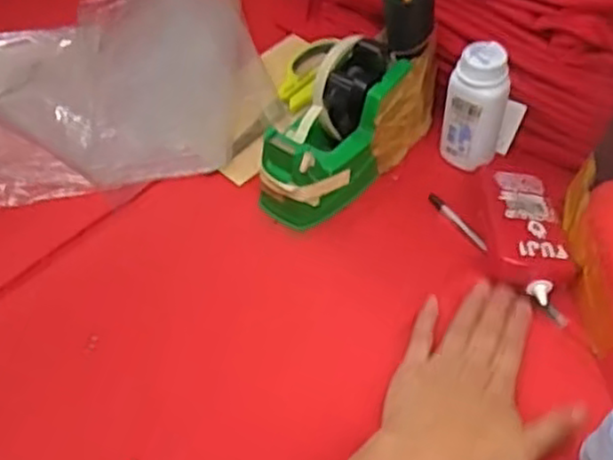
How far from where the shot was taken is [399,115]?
22.58 inches

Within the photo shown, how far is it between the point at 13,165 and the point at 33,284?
0.432 ft

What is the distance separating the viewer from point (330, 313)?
1.810 feet

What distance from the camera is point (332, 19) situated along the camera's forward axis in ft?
2.326

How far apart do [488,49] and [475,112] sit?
0.147ft

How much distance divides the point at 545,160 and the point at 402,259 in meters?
0.147

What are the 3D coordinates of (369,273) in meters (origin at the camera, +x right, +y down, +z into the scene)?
(0.049, 0.036, 0.561)

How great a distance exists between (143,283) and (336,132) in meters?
0.193

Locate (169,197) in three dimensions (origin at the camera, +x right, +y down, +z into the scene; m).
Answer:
(-0.114, -0.025, 0.586)

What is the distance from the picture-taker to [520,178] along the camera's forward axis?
1.753 feet

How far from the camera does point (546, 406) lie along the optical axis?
0.439 m

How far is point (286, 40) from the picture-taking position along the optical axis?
687mm

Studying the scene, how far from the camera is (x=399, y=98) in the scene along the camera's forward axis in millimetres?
560

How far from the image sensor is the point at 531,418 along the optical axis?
0.432 meters

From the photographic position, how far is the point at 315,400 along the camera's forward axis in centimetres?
52.3

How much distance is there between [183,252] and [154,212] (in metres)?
0.044

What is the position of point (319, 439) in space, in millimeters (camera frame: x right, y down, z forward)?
(9, 155, 507)
